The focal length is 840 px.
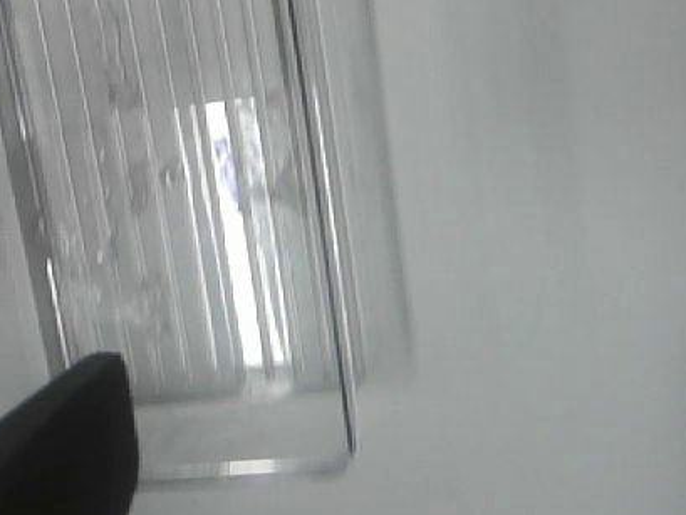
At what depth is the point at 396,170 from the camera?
0.303 metres

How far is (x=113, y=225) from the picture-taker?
32.5 centimetres

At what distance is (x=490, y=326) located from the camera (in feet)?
1.025

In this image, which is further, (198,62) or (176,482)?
(176,482)

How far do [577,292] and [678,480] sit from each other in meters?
0.081

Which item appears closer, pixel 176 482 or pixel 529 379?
pixel 529 379

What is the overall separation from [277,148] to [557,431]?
0.489 feet

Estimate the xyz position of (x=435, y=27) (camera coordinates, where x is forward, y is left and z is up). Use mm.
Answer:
(289, -32, 81)

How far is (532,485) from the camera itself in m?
0.325

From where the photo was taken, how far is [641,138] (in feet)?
0.942

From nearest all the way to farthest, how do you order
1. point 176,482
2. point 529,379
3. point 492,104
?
point 492,104
point 529,379
point 176,482

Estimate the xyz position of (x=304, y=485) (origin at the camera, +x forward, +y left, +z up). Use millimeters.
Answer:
(340, 15, -88)

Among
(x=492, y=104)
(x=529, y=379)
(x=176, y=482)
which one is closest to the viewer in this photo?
(x=492, y=104)

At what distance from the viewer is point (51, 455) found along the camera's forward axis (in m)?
0.100

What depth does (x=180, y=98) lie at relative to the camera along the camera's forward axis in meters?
0.309

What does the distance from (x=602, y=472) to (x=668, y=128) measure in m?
0.131

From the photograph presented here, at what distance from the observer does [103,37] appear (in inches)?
12.12

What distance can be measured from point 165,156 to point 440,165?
0.335 feet

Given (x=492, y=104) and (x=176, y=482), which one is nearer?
(x=492, y=104)

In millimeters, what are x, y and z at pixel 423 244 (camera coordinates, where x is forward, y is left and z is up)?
(309, -30, 5)

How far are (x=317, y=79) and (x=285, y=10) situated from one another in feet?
0.088

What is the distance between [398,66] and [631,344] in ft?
0.435

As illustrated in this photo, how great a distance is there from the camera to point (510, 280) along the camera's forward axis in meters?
0.307
